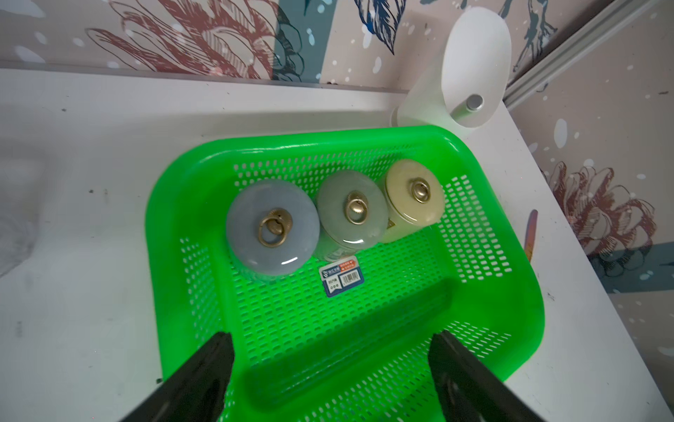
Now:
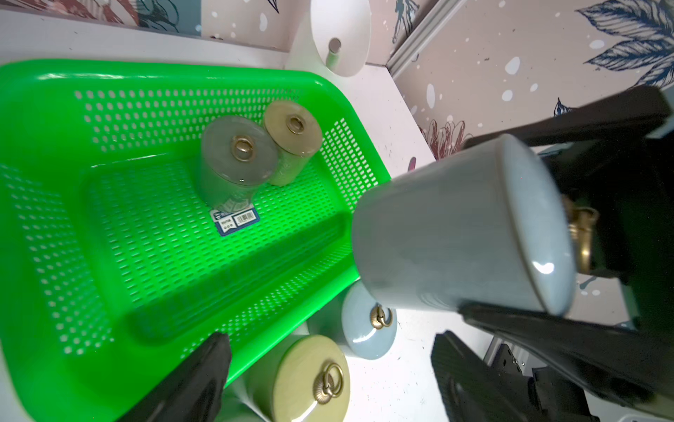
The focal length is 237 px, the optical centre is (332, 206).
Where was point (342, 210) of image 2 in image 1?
[450, 276]
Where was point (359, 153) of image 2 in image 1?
[483, 218]
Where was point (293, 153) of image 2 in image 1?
[411, 221]
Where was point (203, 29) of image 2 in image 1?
[322, 76]
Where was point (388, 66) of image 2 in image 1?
[503, 98]
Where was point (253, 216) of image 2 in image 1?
[357, 277]
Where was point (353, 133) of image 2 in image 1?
[477, 194]
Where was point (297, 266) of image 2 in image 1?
[398, 340]
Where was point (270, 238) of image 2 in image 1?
[372, 303]
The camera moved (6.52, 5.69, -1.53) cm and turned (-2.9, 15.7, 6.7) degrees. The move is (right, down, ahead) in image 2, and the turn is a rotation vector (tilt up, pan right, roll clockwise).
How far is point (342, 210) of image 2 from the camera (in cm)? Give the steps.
Match in image 1: (450, 276)
Lens distortion: small
Without the rotation = (450, 276) rotated by (2.9, -15.7, -6.7) degrees = (382, 248)
Disparity in x = 382 - 342 = 40 px
Pixels from centre = 382 - 332 = 50 px
Depth = (focal length * move right - pixels from centre * move ahead) / disparity = (237 * 6.52 - 50 * (-1.53)) / 40 = (1545.24 - (-76.5)) / 40 = 1621.74 / 40 = 40.5 cm
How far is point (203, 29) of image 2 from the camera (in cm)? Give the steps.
Match in image 1: (322, 76)
Lens distortion: small, but non-square pixels can throw off triangulation
Depth ~ 39.7 cm
